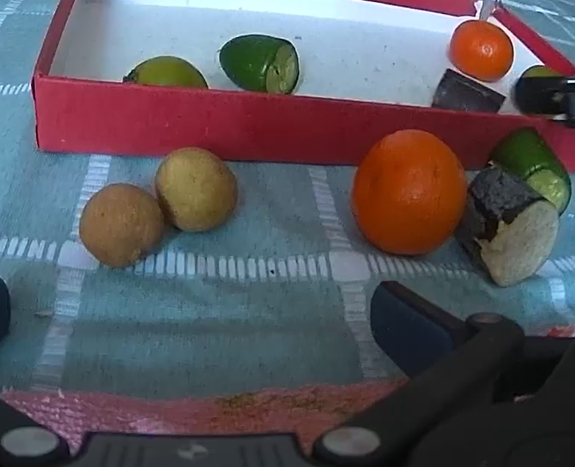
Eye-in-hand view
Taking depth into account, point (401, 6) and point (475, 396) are 0.353 m apart.
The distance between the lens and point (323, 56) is 0.315 m.
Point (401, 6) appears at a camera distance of 0.376 m.
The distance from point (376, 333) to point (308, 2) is 0.281 m.
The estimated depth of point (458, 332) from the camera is 0.107 m.
